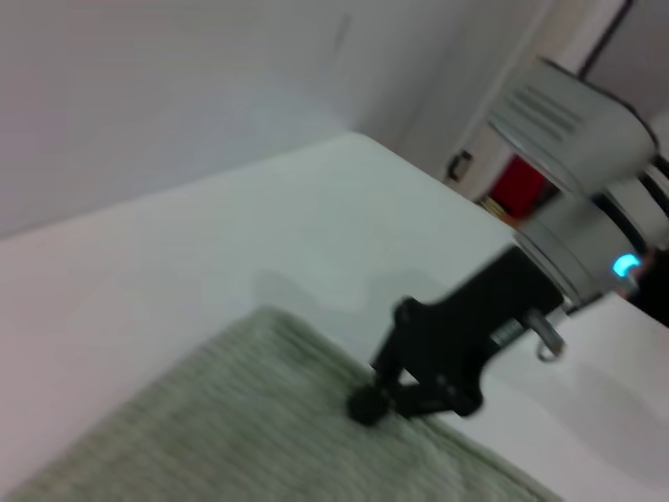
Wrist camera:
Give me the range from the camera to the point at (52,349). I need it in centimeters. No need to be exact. 36 centimetres
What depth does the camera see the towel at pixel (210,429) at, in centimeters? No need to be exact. 35 centimetres
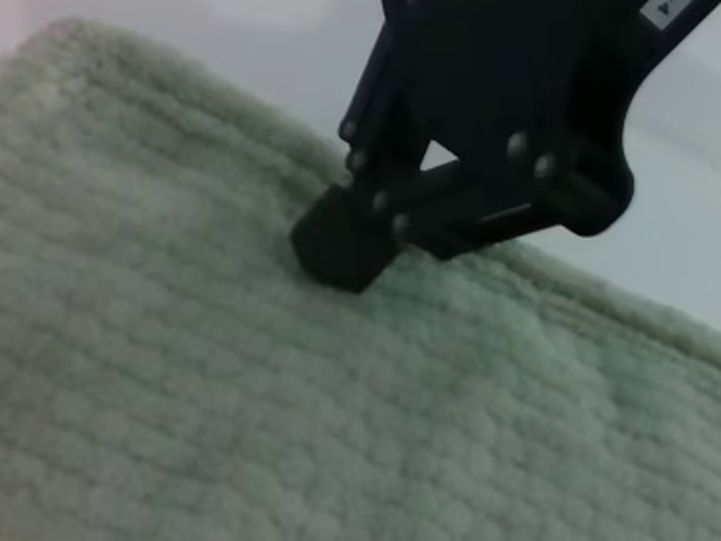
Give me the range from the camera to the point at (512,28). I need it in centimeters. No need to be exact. 26 centimetres
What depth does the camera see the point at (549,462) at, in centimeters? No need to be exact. 28 centimetres
